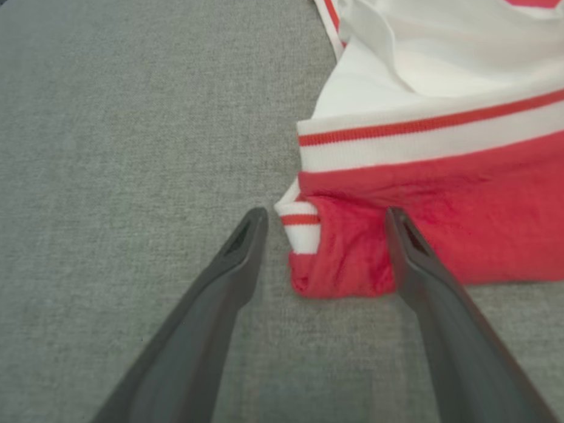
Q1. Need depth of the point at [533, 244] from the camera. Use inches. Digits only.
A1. 3.2

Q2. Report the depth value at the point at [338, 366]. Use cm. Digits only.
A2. 8.6

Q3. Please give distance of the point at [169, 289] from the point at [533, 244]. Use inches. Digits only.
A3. 4.6

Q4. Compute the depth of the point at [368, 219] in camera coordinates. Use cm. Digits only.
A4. 9.7

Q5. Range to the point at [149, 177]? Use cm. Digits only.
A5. 12.4

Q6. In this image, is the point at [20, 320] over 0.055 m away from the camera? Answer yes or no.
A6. yes

